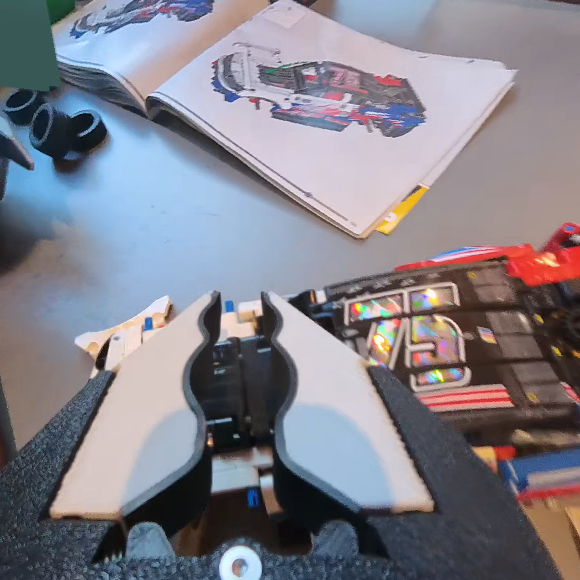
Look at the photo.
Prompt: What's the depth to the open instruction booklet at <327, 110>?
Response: About 34.5 centimeters from the camera.

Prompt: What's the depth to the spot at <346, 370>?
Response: About 9.6 centimeters from the camera.

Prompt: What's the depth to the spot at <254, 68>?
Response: About 37.3 centimeters from the camera.

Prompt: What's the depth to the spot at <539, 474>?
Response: About 14.9 centimeters from the camera.

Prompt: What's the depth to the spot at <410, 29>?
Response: About 40.4 centimeters from the camera.

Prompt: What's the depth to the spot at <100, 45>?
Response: About 38.6 centimeters from the camera.

